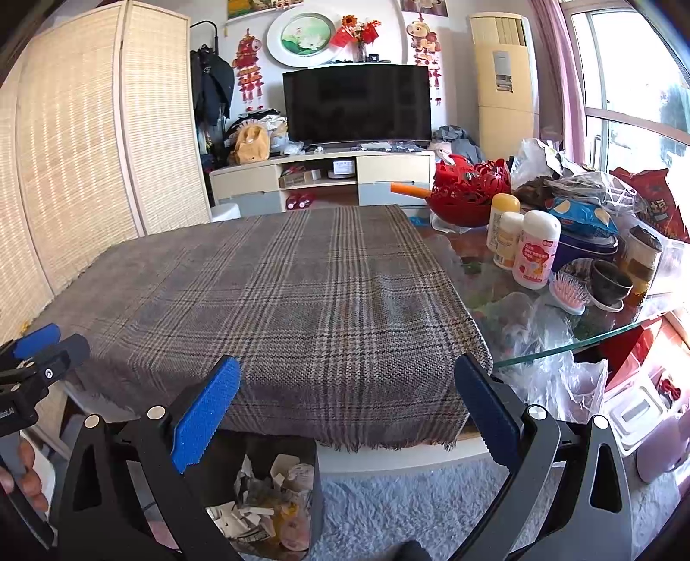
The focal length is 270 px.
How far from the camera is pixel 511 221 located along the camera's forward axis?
1.097ft

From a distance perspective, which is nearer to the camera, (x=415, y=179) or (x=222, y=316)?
(x=222, y=316)

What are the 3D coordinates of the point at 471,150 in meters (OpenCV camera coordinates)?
(0.900, -0.945, 1.550)

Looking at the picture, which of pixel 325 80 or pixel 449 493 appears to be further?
pixel 325 80

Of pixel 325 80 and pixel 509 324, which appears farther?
pixel 325 80

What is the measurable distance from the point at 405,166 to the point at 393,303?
1423mm

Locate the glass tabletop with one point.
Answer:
(561, 341)

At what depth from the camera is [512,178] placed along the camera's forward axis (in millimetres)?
558

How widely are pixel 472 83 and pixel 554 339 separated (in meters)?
2.199

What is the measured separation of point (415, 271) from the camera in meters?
0.371

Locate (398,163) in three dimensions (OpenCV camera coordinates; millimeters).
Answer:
(331, -735, 1476)

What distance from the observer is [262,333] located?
284 millimetres

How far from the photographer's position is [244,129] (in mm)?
1489

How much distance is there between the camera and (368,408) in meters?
0.247

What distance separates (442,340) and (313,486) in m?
0.313

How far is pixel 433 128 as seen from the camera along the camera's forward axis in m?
1.752

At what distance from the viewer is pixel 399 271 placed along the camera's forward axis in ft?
1.226

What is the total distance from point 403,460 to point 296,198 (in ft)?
5.569
